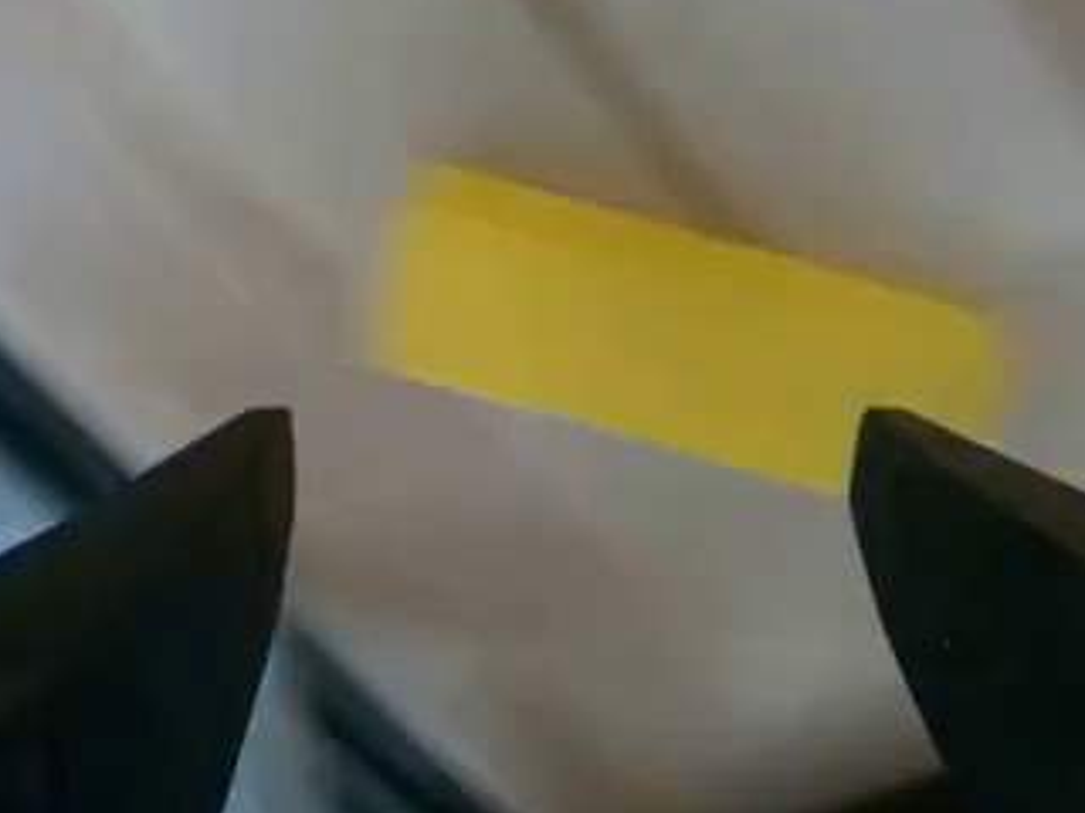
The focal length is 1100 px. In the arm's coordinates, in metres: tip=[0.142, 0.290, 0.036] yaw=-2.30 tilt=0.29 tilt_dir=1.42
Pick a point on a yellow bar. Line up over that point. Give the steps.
Yellow bar: pixel (683, 347)
Spot straight below the gripper: (625, 279)
Error right in the picture ≈ 0.009 m
Error up in the picture ≈ -0.010 m
Picture right, in the arm's axes = (cos(yaw), sin(yaw)) = (cos(-2.30), sin(-2.30)) = (-0.666, -0.746)
Picture up, in the arm's axes = (-sin(yaw), cos(yaw)) = (0.746, -0.666)
Move = error right × picture right + error up × picture up = 0.009 × (-0.666, -0.746) + (-0.010) × (0.746, -0.666) = (-0.013, 0.000) m
New position = tip + move = (0.142, 0.290) + (-0.013, 0.000) = (0.129, 0.290) m
Distance to move = √((-0.013)² + 0.000²) = 0.013 m
Already lined up (within 0.02 m)? 0.013 < 0.02, so yes
